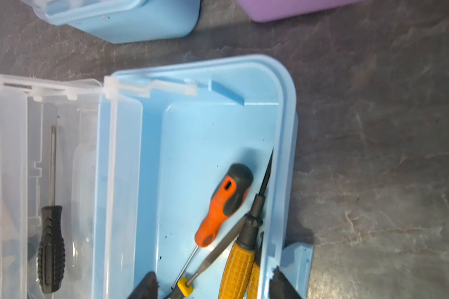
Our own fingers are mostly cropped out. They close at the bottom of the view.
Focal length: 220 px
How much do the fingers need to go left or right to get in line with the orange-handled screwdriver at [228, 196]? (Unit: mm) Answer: right: 14 millimetres
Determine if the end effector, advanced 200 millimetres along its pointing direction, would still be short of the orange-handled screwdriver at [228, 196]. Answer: nope
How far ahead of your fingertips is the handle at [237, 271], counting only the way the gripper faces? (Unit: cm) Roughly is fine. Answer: 6 centimetres
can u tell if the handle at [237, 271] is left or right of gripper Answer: right
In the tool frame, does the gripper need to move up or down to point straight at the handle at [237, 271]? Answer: down
